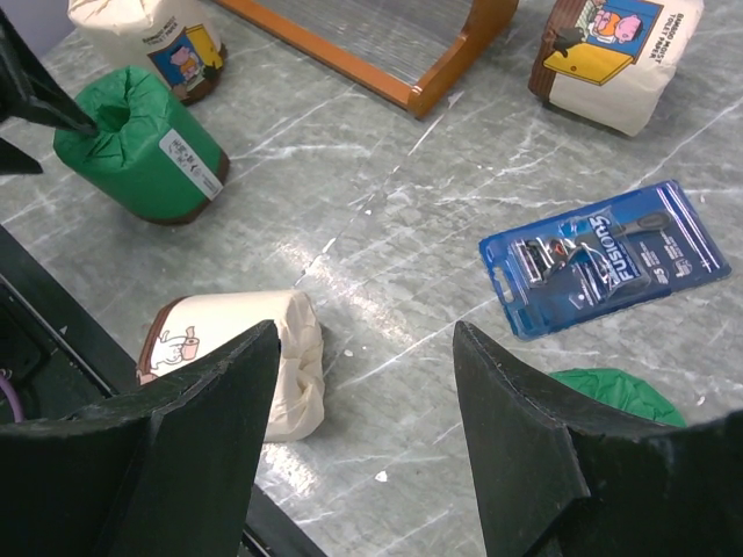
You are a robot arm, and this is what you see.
position of the blue packet wrt camera, x right, y up, z backward, units cm? -> (16.5, 0.5, -40.3)
